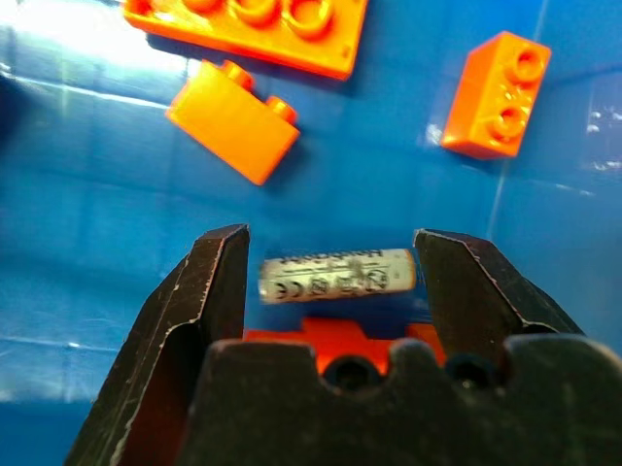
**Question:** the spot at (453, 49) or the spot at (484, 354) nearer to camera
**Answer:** the spot at (484, 354)

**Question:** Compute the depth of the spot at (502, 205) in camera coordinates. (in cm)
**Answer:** about 13.5 cm

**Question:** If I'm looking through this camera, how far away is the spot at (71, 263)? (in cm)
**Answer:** about 12.5 cm

